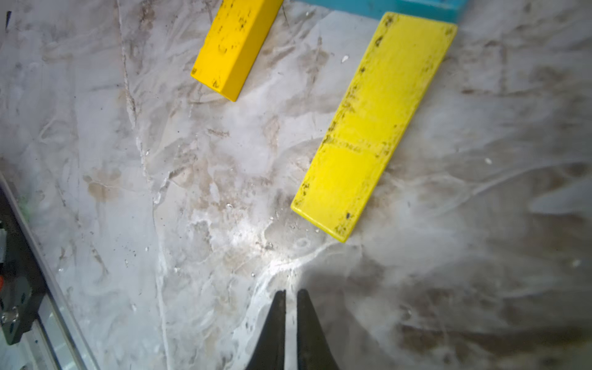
Which of the two, the spot at pixel (60,339) or the flat yellow wooden plank at (373,124), is further from the camera?
A) the spot at pixel (60,339) B) the flat yellow wooden plank at (373,124)
Answer: A
Tell me how far into the scene the spot at pixel (504,124) sits, measured from the camera.
A) 6 inches B) 3 inches
Answer: B
Is the spot at pixel (300,162) at less than 2 inches from the camera?
A) No B) Yes
Answer: A
Camera-to-spot at pixel (327,211) range? Round it.
Answer: 4 inches
Estimate, in the real 3D scene, the distance from the flat yellow wooden plank at (373,124) to the spot at pixel (316,171).
A) 1 inch B) 2 inches
Answer: A
Nearer to camera: the spot at pixel (140,147), or the spot at pixel (316,171)?
A) the spot at pixel (140,147) B) the spot at pixel (316,171)
Answer: B
Please report the distance between the lens and the spot at pixel (175,150).
A) 6 inches B) 4 inches C) 2 inches D) 3 inches
Answer: A
how far between the spot at pixel (300,162) and the spot at pixel (140,147)
A) 5 inches B) 8 inches
Answer: A
